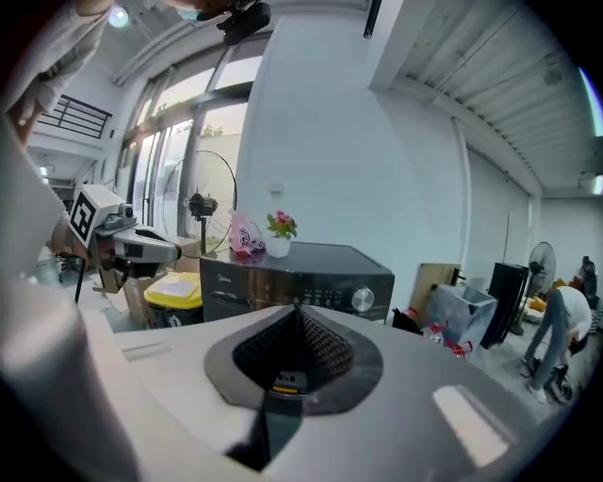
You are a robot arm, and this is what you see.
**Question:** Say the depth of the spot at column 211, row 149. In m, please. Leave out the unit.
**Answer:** 1.37

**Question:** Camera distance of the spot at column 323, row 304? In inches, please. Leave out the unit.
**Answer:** 14

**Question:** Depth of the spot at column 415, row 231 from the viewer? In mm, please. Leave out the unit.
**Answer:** 1036

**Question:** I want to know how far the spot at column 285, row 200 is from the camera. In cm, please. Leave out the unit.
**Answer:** 110

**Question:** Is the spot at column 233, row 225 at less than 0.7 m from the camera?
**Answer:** Yes.

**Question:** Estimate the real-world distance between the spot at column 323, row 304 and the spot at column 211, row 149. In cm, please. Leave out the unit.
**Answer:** 194

